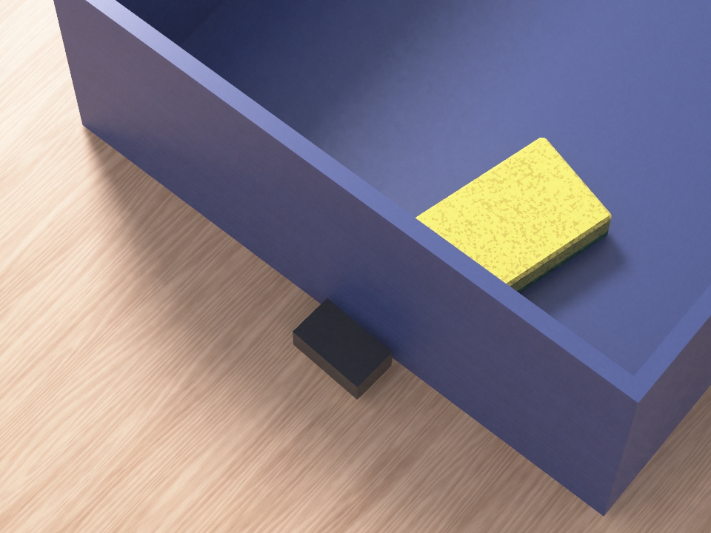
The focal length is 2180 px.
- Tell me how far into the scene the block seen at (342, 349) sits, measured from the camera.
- 1.26 metres.
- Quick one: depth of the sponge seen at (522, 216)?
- 1.28 metres.
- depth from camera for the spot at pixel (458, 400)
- 1.25 metres.
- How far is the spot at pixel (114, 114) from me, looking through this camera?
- 1.29 metres.
